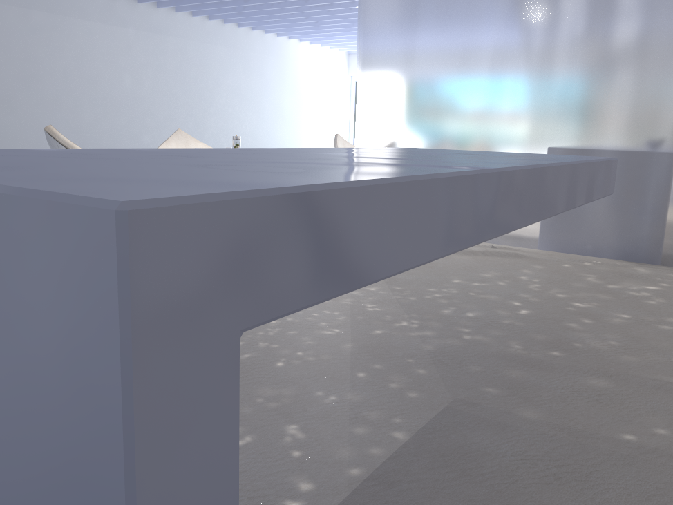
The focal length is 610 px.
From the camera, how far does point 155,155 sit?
56 cm

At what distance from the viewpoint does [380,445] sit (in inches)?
29.5

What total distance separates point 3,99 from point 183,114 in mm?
2829

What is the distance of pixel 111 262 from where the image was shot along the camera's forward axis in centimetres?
22

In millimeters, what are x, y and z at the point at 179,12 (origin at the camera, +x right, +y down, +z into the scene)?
(-2376, -3624, 9263)

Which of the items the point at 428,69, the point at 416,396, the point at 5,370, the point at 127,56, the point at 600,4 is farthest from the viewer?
the point at 127,56

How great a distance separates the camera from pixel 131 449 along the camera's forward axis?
0.23 m

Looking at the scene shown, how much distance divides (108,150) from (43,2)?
8181mm

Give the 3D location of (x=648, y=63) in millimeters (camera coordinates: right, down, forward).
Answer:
(1025, -622, 2014)

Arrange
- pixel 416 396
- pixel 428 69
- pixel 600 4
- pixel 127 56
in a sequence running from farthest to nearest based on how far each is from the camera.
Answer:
pixel 127 56, pixel 428 69, pixel 600 4, pixel 416 396

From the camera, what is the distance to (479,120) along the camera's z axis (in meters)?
2.33

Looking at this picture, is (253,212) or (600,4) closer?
(253,212)

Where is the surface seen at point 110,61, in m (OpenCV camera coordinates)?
(-3.09, -2.62, 8.38)

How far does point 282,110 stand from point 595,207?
10.0 m

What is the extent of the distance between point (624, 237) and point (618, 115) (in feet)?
1.37

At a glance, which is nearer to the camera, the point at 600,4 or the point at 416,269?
the point at 416,269

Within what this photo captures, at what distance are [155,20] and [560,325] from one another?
8.99 m

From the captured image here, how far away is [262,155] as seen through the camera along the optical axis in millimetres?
638

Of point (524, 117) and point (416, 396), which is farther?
point (524, 117)

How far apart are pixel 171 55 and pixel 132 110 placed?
1.14m

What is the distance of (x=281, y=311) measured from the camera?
11.9 inches

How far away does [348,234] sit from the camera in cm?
35

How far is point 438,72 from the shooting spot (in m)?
2.39
